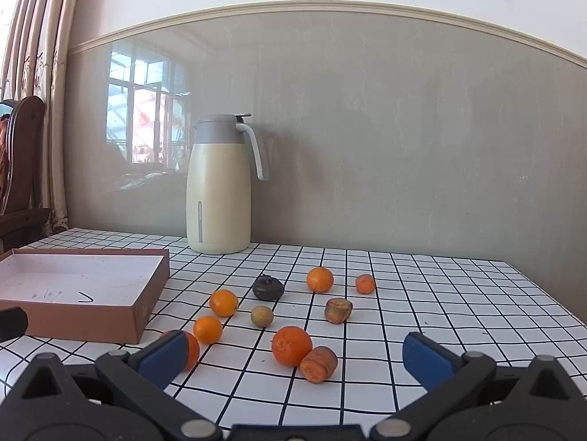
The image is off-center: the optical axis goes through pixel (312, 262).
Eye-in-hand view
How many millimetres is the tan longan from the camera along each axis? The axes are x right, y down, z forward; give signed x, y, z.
(-43, 68, 377)
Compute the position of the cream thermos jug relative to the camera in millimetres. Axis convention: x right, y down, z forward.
(-154, -135, 603)
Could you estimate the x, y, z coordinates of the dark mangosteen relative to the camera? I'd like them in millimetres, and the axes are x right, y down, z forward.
(-42, 42, 452)
